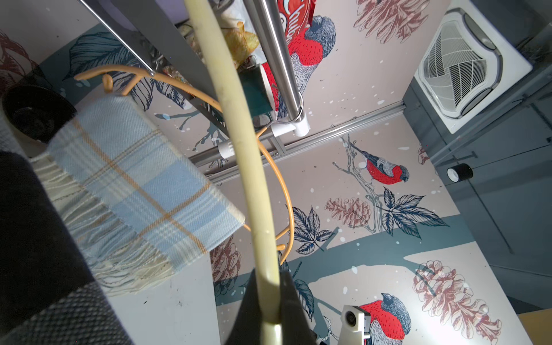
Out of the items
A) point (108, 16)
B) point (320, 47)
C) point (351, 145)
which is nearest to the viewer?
point (108, 16)

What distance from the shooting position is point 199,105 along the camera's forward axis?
0.32 m

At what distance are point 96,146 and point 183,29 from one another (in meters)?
0.18

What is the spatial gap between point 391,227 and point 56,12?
0.99 metres

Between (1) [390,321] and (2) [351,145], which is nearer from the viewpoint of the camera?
(1) [390,321]

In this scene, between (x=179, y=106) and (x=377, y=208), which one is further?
(x=377, y=208)

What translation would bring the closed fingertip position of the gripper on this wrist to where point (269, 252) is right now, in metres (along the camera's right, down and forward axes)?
(-0.001, -0.023, -0.029)

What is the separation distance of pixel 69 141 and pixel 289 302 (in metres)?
0.34

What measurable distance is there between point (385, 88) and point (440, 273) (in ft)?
2.03

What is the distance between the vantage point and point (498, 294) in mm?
585

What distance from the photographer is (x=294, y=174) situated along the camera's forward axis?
34.34 inches

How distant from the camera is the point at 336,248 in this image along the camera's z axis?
2.450 ft

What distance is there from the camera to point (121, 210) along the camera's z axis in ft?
0.97

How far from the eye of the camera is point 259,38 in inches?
7.40

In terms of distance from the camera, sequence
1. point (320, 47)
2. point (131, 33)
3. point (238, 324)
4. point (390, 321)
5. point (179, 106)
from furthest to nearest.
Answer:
point (390, 321) > point (179, 106) > point (320, 47) > point (131, 33) > point (238, 324)

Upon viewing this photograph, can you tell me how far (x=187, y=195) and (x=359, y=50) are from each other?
0.56m

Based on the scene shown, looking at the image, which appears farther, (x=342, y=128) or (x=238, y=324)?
(x=342, y=128)

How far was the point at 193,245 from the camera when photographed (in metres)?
0.33

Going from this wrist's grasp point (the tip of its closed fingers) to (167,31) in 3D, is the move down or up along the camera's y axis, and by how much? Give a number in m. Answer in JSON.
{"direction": "up", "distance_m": 0.188}

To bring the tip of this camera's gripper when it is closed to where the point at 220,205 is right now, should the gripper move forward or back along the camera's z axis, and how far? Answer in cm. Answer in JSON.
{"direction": "forward", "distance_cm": 21.7}

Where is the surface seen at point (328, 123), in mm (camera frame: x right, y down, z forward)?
(238, -178, 819)

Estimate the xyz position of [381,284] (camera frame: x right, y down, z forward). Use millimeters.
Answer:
(382, 381, 677)

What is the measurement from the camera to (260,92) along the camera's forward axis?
1.104 feet

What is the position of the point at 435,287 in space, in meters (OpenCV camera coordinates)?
(0.535, 0.366, 0.632)

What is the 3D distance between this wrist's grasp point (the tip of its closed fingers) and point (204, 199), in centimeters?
23.6

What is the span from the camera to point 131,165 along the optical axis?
271 mm

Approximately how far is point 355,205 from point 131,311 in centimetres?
75.3
